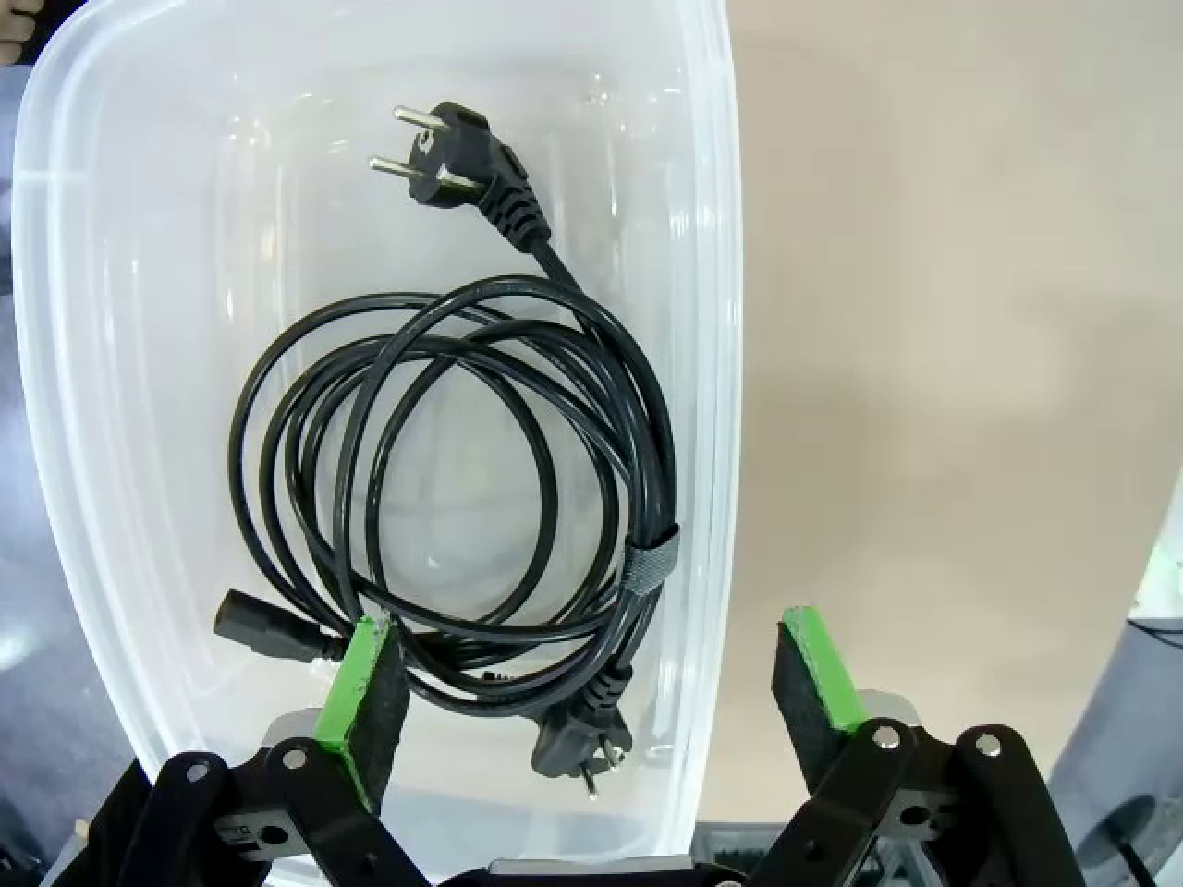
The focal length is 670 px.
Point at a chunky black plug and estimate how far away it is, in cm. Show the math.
Location: (585, 738)
Edge pixels: (540, 732), (629, 732)
Size in the image = 629 − 540 = 89 px
Actual size ≈ 3.3 cm
Depth = focal length × actual size ÷ size in the image = 670 × 3.3 ÷ 89 = 24.8 cm
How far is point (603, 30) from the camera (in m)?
0.23
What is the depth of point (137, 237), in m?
0.20
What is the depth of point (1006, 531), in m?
0.28
